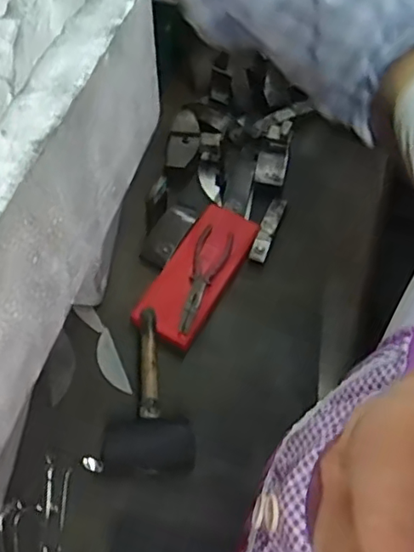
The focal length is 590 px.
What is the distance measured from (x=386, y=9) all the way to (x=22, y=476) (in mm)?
660

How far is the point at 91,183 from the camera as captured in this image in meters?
0.252

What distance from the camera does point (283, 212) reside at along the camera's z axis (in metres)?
1.020

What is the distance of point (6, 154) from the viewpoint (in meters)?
0.198

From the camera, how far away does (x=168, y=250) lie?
0.973 meters

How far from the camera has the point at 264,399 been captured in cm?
87.5

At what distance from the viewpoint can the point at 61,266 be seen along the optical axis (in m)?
0.236

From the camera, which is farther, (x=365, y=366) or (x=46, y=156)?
(x=365, y=366)

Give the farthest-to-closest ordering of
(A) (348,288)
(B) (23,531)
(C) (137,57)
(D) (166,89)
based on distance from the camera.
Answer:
(D) (166,89), (A) (348,288), (B) (23,531), (C) (137,57)

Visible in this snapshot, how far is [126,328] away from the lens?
3.005 ft

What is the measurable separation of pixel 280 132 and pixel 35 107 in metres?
0.861

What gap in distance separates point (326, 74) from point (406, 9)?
70 millimetres

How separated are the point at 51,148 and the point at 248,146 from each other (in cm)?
91.8

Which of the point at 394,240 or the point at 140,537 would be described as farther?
the point at 394,240

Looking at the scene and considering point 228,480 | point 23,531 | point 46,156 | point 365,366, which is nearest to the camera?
point 46,156

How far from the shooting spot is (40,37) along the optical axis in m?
0.271

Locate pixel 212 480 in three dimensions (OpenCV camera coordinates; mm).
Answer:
(8, 277, 797)

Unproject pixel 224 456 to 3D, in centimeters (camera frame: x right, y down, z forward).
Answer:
(2.5, 25.2, 81.9)

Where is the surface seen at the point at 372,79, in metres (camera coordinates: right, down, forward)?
(0.120, -0.142, 0.430)

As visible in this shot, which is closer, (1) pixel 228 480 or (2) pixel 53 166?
(2) pixel 53 166

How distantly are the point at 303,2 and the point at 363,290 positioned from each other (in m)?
0.636

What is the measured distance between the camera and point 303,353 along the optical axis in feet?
3.023

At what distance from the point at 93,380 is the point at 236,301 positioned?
25.4cm
